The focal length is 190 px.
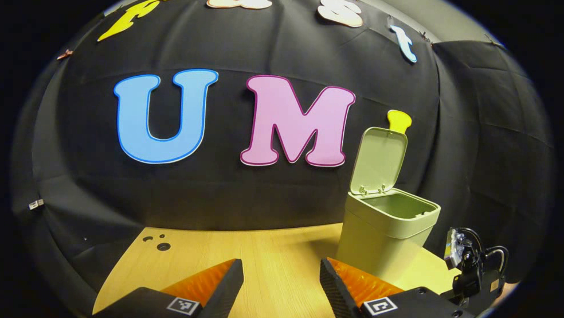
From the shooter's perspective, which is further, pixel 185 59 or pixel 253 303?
pixel 185 59

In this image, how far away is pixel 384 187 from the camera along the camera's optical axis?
466 mm

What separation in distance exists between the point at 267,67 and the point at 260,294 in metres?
0.69

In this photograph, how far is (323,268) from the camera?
11.4 centimetres

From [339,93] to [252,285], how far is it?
2.249 ft

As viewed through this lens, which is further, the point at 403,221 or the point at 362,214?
the point at 362,214

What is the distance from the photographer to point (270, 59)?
0.47 metres

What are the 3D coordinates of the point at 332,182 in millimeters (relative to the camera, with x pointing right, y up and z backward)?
(180, -91, -628)

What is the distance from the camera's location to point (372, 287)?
0.245ft

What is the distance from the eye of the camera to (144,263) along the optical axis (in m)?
0.35

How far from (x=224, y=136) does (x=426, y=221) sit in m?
0.55

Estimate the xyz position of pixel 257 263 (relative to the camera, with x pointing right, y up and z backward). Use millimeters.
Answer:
(-72, -347, -455)

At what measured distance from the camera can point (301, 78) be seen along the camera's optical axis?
1.666 ft

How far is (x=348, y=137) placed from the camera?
1.949ft

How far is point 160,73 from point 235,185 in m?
0.46

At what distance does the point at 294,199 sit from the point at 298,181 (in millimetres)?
76

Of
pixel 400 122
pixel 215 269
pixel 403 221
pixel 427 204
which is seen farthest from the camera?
pixel 400 122

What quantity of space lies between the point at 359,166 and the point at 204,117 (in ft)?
1.41

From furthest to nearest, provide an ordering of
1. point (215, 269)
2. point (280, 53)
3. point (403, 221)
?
1. point (280, 53)
2. point (403, 221)
3. point (215, 269)

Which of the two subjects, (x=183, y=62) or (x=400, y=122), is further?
(x=400, y=122)

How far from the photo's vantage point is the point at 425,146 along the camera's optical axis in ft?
2.35

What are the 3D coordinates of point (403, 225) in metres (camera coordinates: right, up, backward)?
(0.221, -0.127, -0.257)

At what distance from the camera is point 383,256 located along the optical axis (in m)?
0.28
